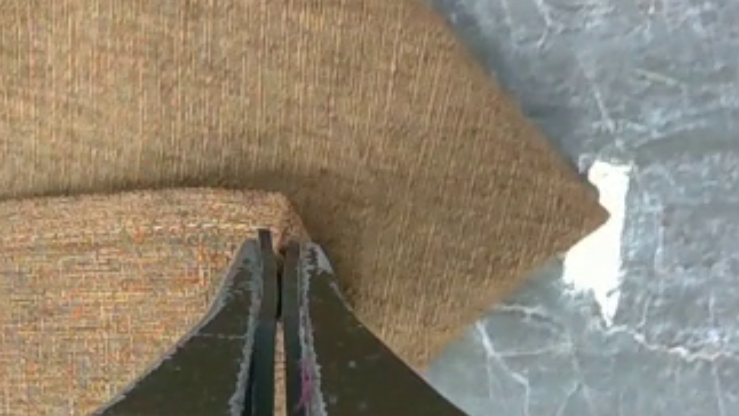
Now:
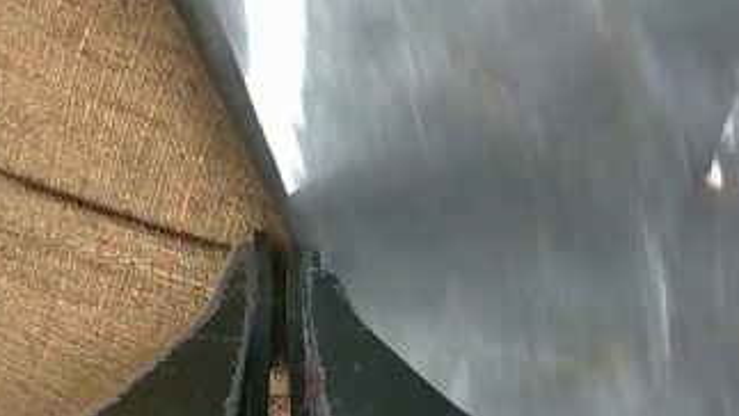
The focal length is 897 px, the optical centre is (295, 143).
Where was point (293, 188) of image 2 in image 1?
out of view
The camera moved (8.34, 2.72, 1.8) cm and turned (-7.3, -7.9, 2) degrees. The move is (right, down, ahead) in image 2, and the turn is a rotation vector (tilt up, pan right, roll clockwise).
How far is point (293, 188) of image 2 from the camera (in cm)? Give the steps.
In image 1: out of view, so can't triangulate
Estimated depth ≈ 15.1 cm
